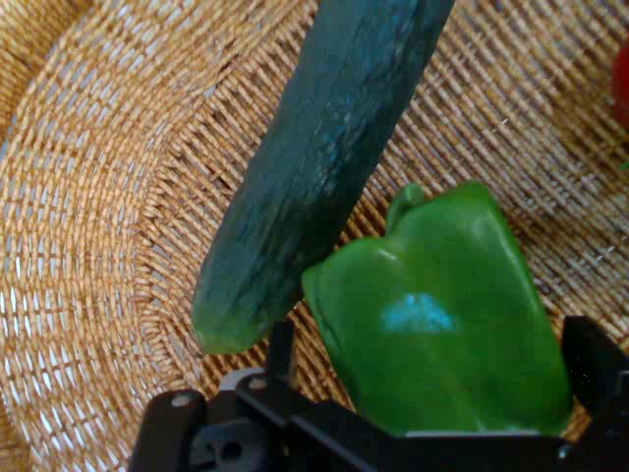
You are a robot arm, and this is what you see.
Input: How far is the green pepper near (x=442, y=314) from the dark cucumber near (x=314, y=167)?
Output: 6.2 centimeters.
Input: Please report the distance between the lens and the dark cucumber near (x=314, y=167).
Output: 19.0 centimeters.
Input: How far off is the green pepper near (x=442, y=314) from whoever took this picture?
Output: 16.1 centimeters.
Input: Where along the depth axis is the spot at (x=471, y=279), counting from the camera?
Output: 16.0 centimeters.
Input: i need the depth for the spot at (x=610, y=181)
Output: 20.7 centimeters.
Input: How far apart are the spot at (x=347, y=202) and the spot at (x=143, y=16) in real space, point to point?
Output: 10.9 centimeters.
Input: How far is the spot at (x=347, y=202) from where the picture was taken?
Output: 19.9 centimeters.
